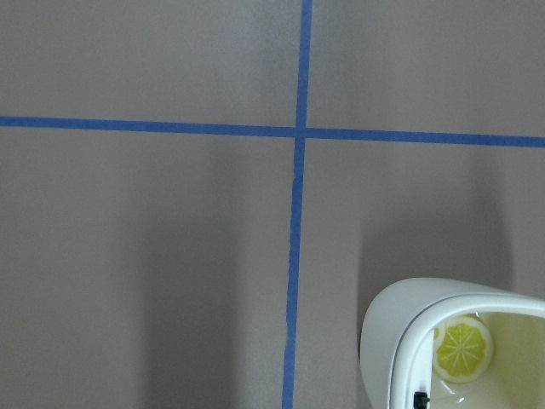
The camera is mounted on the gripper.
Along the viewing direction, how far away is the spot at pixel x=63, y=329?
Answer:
14.8 inches.
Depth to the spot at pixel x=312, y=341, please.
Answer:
Its depth is about 14.5 inches.
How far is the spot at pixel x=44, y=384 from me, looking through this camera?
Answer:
Looks like 14.7 inches.
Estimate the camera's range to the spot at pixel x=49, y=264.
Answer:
The depth is 14.9 inches.
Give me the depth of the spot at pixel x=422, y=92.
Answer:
It's about 14.9 inches away.
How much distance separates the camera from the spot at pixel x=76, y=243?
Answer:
It's roughly 14.9 inches from the lens.
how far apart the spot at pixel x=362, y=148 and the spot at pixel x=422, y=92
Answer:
approx 3.1 inches
